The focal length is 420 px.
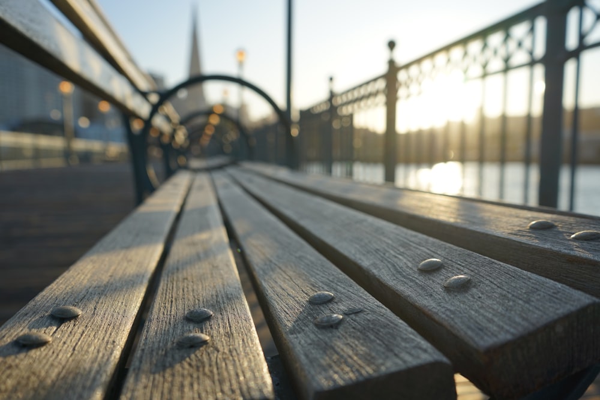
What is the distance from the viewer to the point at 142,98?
391 cm

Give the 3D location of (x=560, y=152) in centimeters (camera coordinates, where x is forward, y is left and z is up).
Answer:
(231, -143, 26)

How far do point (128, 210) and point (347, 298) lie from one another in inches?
204

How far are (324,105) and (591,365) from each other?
205 inches

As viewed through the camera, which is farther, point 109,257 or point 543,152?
point 543,152

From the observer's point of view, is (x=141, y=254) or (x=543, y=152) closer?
(x=141, y=254)

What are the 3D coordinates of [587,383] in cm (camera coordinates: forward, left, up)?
(68, -46, -30)

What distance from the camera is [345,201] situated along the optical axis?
5.72 ft

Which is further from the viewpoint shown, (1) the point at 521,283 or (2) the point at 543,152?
(2) the point at 543,152

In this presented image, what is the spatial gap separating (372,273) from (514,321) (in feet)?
0.97

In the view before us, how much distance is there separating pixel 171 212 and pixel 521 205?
1372mm

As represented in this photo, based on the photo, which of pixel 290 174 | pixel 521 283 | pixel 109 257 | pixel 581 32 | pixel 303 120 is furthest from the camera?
pixel 303 120

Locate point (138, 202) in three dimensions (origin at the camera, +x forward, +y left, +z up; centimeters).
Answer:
(403, 154, -2)

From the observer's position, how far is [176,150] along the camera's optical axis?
919 cm

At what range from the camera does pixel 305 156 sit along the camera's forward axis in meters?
6.71

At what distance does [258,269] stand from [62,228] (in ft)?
13.1

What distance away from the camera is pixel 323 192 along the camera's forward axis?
6.70 feet

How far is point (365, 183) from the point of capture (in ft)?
8.05

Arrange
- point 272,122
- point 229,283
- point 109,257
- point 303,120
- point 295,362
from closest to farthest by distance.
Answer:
point 295,362 → point 229,283 → point 109,257 → point 303,120 → point 272,122

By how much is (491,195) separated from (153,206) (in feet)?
29.2

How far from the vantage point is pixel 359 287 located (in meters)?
0.78

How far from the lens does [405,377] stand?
1.67 ft

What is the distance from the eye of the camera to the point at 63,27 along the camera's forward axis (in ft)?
4.79
